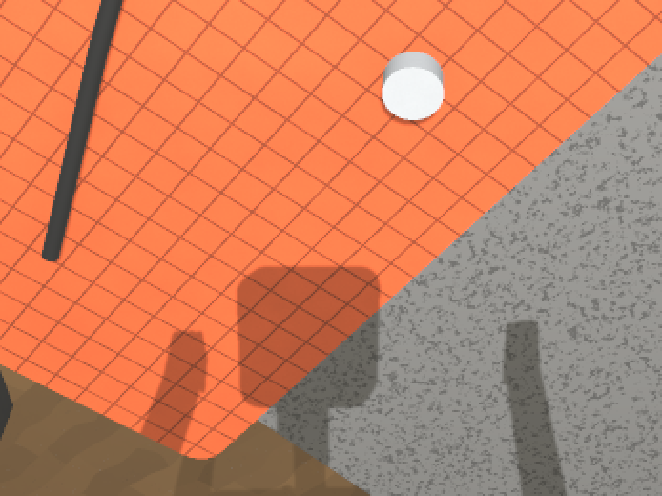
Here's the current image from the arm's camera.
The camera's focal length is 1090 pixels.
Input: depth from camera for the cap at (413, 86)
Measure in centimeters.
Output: Approximately 36.7 centimeters.
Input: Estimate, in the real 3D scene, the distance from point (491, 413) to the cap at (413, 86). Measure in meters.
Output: The distance is about 0.178 meters.
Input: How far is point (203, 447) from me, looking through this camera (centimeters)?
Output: It's 50.9 centimeters away.
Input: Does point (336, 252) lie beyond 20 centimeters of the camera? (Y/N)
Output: Y.
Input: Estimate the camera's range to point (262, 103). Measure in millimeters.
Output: Depth: 389 millimeters.
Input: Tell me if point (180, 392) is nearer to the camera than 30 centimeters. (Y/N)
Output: N.
